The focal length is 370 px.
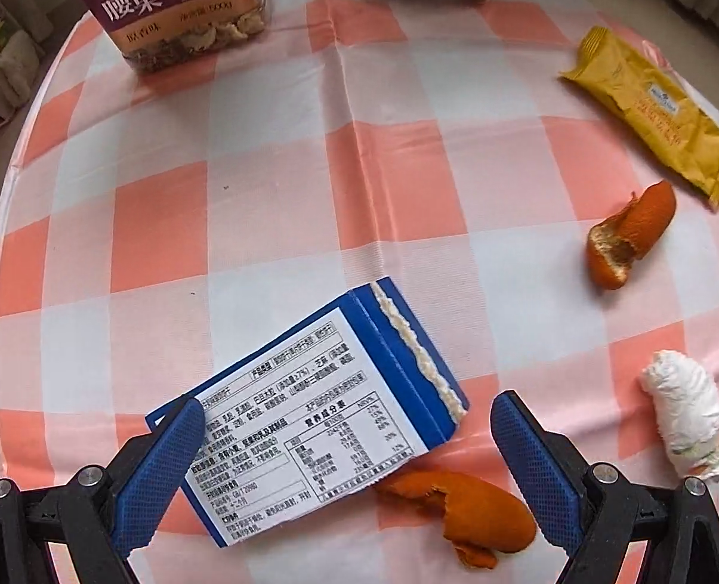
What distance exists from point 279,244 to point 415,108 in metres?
0.089

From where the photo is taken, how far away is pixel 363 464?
0.344 feet

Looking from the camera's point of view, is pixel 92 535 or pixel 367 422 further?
pixel 367 422

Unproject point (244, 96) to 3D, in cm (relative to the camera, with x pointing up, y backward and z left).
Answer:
(9.9, -16.1, 5.7)

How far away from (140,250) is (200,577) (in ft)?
0.499

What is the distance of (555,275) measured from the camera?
13.8 cm

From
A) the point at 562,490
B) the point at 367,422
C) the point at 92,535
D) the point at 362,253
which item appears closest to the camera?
the point at 92,535

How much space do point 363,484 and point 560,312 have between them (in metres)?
0.101

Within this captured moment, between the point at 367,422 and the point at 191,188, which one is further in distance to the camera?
the point at 191,188

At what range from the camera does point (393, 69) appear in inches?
6.27

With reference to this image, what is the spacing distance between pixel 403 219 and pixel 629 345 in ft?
0.382

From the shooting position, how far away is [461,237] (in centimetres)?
14.2

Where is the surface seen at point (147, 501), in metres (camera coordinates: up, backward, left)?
(-0.050, -0.066, 0.050)

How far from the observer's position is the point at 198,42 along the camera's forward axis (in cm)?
16.2

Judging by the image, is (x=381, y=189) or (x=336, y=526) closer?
(x=336, y=526)

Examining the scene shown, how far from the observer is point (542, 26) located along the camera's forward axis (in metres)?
0.169

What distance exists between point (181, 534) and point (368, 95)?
8.48 inches

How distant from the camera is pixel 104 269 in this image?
0.146m

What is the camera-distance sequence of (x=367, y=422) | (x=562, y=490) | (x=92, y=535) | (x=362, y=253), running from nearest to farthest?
(x=92, y=535), (x=562, y=490), (x=367, y=422), (x=362, y=253)

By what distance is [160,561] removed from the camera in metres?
0.116

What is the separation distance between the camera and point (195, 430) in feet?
0.331

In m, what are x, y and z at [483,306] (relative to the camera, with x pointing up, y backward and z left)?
(-0.006, -0.137, -0.048)

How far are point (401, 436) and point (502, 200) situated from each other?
0.104m
